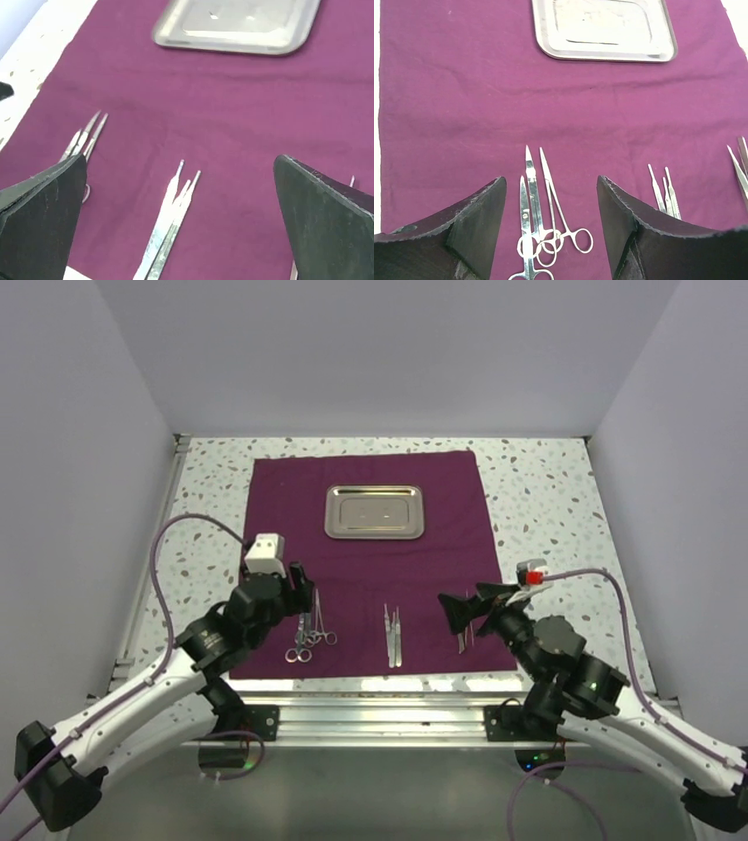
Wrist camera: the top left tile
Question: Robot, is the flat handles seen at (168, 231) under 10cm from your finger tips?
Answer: Nope

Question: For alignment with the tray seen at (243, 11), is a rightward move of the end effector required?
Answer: Yep

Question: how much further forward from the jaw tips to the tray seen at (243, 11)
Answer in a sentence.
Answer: Measured along the approach axis, the fingertips are short of the tray seen at (243, 11) by 35.9cm.

